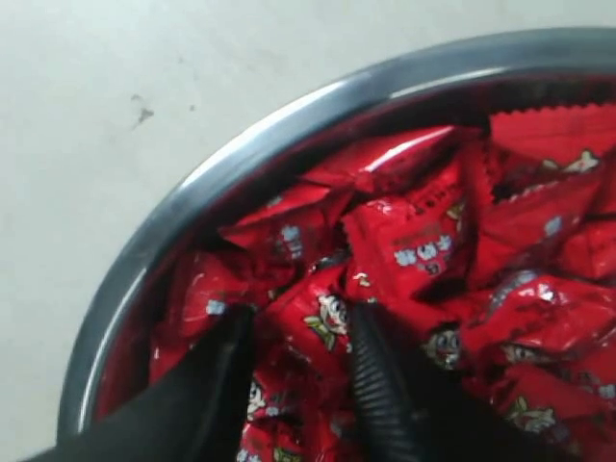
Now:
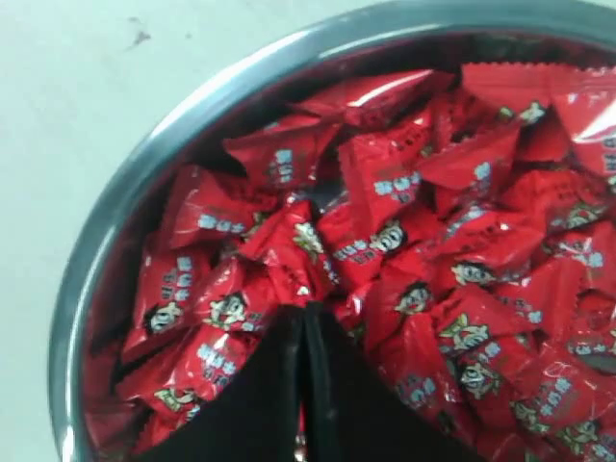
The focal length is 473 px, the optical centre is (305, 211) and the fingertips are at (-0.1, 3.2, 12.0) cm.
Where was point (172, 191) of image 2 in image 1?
[175, 279]
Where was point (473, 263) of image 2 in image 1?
[526, 347]
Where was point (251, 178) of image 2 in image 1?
[259, 258]
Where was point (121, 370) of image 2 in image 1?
out of view
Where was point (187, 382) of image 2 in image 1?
out of view
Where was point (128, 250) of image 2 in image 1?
[134, 345]
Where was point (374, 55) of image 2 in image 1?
[389, 114]
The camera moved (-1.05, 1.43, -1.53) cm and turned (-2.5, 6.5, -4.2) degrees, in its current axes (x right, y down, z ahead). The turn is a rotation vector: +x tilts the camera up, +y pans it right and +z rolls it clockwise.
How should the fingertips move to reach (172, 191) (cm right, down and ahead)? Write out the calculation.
In image 1: (175, 279)
Lens distortion: small
Corrected for the turn = (175, 279) rotated by (2.5, -6.5, 4.2) degrees = (112, 248)
Disparity in x = 112 - 172 = -60 px
Pixels from centre = 112 - 305 = -193 px
Depth = (focal length * move right - pixels from centre * move ahead) / disparity = (473 * (-1.05) - (-193) * (-1.53)) / (-60) = (-496.65 - 295.29) / (-60) = -791.94 / (-60) = 13.2 cm
Right of the camera = (x - centre x) * depth / focal length = (172 - 305) * 13.2 / 473 = -3.7 cm
Down from the camera = (y - centre y) * depth / focal length = (191 - 211) * 13.2 / 473 = -0.6 cm
Offset = (right, down, depth) - fingertips = (-3.7, -0.6, 13.2) - (-0.1, 3.2, 12.0) = (-3.6, -3.8, 1.2) cm
Between the fingers? no
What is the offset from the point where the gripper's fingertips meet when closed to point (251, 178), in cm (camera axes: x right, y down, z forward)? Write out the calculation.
In image 1: (259, 258)
Lens distortion: small
Corrected for the turn = (259, 258) rotated by (2.5, -6.5, 4.2) degrees = (202, 232)
Disparity in y = 232 - 178 = 54 px
Pixels from centre = 232 - 211 = 21 px
Depth = (focal length * move down - pixels from centre * move ahead) / disparity = (473 * 1.43 - 21 * (-1.53)) / 54 = (676.39 - (-32.13)) / 54 = 708.52 / 54 = 13.1 cm
Right of the camera = (x - centre x) * depth / focal length = (251 - 305) * 13.1 / 473 = -1.5 cm
Down from the camera = (y - centre y) * depth / focal length = (178 - 211) * 13.1 / 473 = -0.9 cm
Offset = (right, down, depth) - fingertips = (-1.5, -0.9, 13.1) - (-0.1, 3.2, 12.0) = (-1.4, -4.1, 1.1) cm
Between the fingers? no
